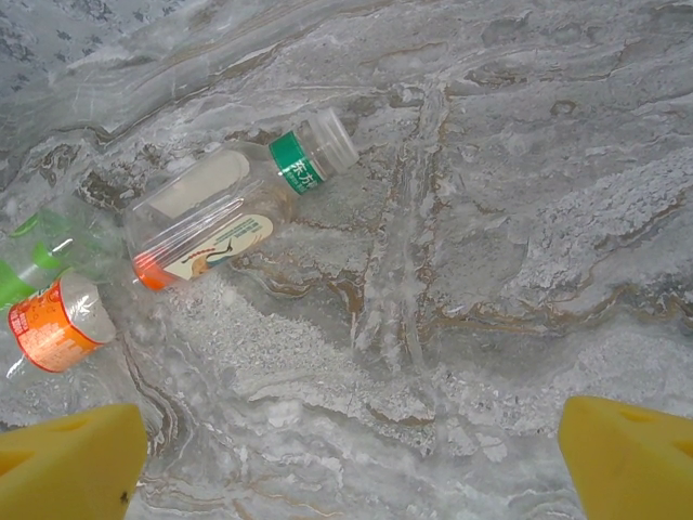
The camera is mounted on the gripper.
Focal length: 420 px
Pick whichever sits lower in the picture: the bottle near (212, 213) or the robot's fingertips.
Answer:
The robot's fingertips.
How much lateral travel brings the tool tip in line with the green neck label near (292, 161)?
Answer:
3.5 centimetres left.
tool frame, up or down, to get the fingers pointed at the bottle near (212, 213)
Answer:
Down.
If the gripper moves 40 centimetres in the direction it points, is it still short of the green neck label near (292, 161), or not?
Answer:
Nope.
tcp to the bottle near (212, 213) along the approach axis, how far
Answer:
Roughly 20.5 centimetres.
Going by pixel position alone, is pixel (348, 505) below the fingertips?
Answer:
Yep.
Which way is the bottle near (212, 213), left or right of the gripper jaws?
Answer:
Left.
